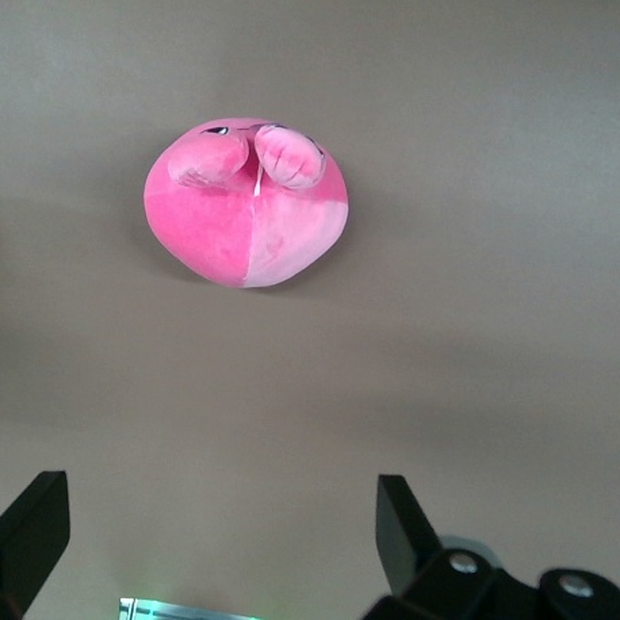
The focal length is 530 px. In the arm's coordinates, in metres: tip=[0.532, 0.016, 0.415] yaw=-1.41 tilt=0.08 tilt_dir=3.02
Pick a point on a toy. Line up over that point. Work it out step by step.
Toy: at (247, 199)
Going straight down, the gripper lands at: (257, 279)
Gap right in the image ~ -0.005 m
Gap up in the image ~ 0.088 m
Image right, in the arm's axes = (cos(yaw), sin(yaw)) = (cos(-1.41), sin(-1.41)) = (0.160, -0.987)
Image up, in the arm's axes = (-sin(yaw), cos(yaw)) = (0.987, 0.160)
Move = gap right * image right + gap up * image up = -0.005 * (0.160, -0.987) + 0.088 * (0.987, 0.160) = (0.086, 0.019) m
Goal = tip + move = (0.532, 0.016) + (0.086, 0.019) = (0.618, 0.035) m
Distance to move = sqrt(0.086**2 + 0.019**2) = 0.088 m
Lined up already (within 0.02 m)? 0.088 >= 0.02, so no
